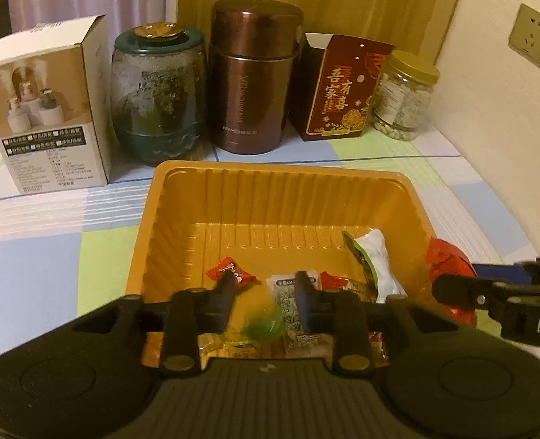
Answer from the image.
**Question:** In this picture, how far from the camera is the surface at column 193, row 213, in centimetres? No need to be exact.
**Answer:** roughly 31 cm

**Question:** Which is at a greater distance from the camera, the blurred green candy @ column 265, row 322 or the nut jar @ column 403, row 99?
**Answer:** the nut jar

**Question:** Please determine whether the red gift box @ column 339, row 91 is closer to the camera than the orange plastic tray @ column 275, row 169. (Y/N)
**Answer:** N

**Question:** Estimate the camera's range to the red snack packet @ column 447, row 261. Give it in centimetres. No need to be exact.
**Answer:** roughly 16 cm

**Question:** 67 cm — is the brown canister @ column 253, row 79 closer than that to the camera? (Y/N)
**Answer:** Y

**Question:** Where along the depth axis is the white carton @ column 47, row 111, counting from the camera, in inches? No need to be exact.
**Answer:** roughly 9 in

